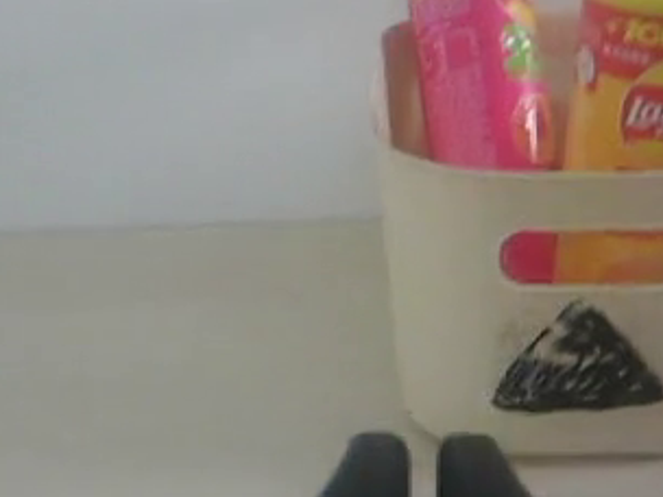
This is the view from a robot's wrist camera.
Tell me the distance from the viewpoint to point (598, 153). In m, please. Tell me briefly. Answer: Depth: 0.40 m.
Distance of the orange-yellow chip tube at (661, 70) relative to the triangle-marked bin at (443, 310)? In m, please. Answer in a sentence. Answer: They're about 0.13 m apart.
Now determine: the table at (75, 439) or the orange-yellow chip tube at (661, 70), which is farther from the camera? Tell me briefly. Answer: Farther: the table
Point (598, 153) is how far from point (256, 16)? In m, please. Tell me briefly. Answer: About 0.30 m, straight-line.
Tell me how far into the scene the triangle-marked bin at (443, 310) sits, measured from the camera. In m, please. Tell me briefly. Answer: Looks like 0.44 m.
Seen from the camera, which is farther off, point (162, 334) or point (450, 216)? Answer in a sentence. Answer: Point (162, 334) is the farther one.
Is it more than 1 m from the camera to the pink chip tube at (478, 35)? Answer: no
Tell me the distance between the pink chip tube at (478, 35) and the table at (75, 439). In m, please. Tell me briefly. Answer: roughly 0.28 m
